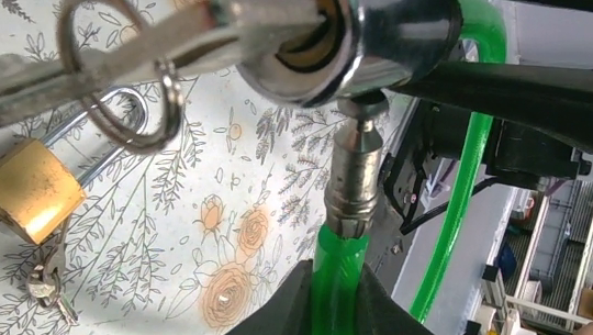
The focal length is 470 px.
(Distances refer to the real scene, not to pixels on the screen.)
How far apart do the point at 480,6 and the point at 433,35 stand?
3.7 centimetres

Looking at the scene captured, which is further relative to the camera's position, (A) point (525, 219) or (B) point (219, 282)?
(A) point (525, 219)

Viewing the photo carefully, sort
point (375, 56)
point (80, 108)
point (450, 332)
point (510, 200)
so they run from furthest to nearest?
1. point (510, 200)
2. point (450, 332)
3. point (80, 108)
4. point (375, 56)

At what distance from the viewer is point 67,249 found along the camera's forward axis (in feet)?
0.657

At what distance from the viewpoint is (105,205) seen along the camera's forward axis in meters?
0.212

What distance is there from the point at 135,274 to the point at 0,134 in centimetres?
8.6

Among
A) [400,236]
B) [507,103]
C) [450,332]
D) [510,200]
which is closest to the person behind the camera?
[507,103]

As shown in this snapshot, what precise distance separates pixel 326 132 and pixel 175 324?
6.50 inches

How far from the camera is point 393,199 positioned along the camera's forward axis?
0.435m

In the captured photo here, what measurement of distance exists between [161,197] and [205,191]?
0.029 meters

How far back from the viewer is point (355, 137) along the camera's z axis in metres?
0.089

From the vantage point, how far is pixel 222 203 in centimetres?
26.8

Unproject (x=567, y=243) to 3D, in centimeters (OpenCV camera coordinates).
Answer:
(216.7, 60.1, 354.5)

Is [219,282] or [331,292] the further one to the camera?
[219,282]

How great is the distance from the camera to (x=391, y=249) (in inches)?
18.03

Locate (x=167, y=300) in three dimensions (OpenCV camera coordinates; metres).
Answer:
(-0.066, 0.069, 0.247)

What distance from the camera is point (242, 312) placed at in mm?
296

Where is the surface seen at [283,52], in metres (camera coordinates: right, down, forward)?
(-0.001, -0.015, 0.062)

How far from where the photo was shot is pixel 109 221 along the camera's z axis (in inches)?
8.43

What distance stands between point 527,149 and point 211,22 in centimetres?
39.9

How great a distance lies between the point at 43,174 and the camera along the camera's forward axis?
176 millimetres

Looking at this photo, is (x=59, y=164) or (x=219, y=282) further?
(x=219, y=282)
